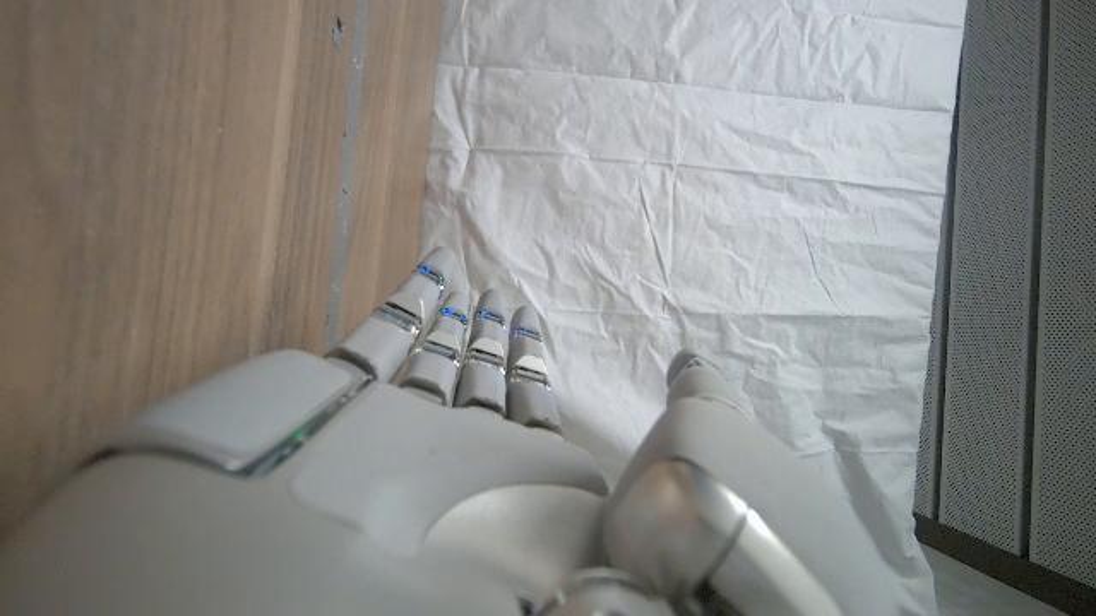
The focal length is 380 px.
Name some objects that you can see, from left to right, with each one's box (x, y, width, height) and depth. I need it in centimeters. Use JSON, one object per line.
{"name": "brown wooden panel", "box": [339, 0, 105, 335], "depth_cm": 35.9}
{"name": "white cloth sheet", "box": [423, 0, 543, 614], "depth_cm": 57.3}

